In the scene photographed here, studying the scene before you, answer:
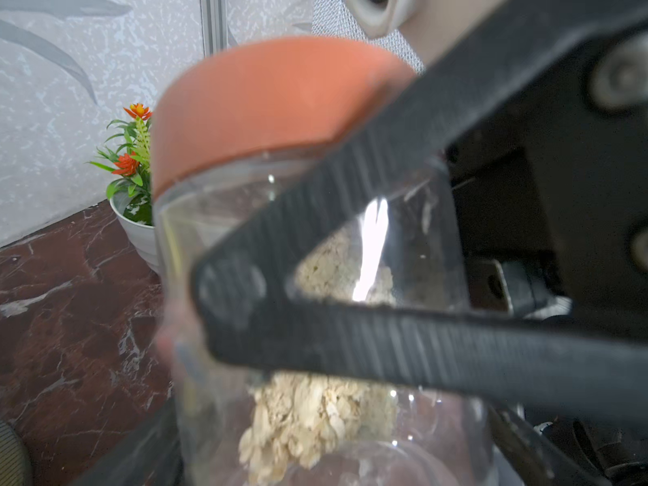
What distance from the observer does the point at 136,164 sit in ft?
1.02

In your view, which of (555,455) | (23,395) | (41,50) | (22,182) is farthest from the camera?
(22,182)

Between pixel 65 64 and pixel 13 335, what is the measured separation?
0.34 m

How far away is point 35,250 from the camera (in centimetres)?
39.7

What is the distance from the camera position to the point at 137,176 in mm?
308

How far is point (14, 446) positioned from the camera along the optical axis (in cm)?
24.7

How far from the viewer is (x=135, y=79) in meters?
0.49

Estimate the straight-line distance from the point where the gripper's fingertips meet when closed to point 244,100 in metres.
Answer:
0.09

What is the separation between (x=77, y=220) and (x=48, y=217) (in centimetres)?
4.5

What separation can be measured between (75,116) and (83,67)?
0.225ft

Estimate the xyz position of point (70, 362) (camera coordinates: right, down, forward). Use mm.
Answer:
(-277, 123, 314)

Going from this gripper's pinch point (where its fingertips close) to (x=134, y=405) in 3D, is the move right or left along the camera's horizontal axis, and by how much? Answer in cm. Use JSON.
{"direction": "left", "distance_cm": 20.3}

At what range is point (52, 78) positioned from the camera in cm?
39.5

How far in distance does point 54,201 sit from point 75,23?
0.807 feet

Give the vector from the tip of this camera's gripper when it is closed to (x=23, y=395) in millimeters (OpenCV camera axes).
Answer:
(-302, 92, 192)

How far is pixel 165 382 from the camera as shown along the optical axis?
318mm

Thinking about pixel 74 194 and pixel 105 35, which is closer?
pixel 105 35

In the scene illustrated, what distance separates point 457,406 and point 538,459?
0.076ft

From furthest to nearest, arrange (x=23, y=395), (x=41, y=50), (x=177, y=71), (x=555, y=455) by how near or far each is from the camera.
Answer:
(x=177, y=71)
(x=41, y=50)
(x=23, y=395)
(x=555, y=455)

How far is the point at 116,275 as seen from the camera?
1.294ft

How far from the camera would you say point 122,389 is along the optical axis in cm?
30.5

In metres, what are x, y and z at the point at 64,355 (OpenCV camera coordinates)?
(-0.285, 0.117, 0.317)

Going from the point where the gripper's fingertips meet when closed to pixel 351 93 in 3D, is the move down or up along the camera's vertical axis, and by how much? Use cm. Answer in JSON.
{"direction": "up", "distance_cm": 7.6}

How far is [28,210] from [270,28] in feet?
1.60

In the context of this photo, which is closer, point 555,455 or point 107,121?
point 555,455

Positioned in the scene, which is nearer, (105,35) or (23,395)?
(23,395)

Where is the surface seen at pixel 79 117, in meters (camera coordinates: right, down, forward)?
(-0.376, -0.182, 0.440)
